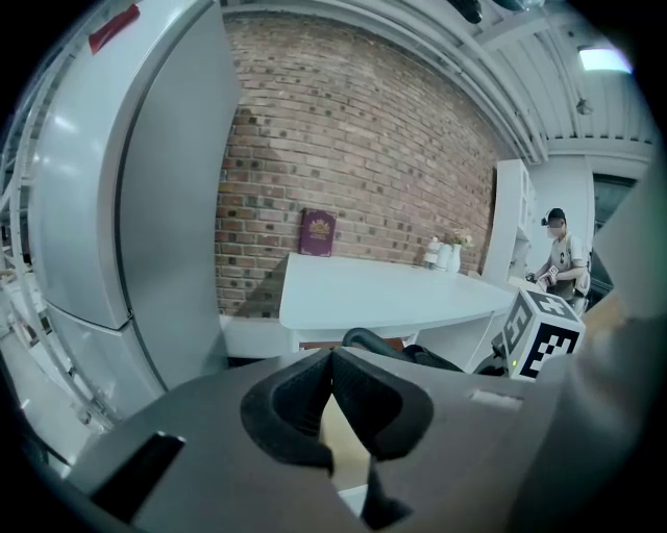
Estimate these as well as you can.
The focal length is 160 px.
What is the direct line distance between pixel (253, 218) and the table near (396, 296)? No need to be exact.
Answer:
70cm.
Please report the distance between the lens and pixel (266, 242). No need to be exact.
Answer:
74cm.
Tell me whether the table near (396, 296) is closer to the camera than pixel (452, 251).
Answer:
Yes.
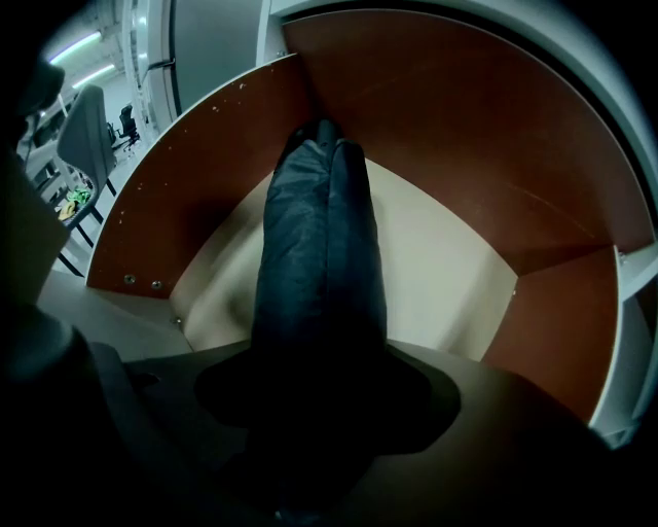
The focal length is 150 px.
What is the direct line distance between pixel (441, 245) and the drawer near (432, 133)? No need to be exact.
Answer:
9cm.
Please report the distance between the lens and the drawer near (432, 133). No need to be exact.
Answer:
8cm.
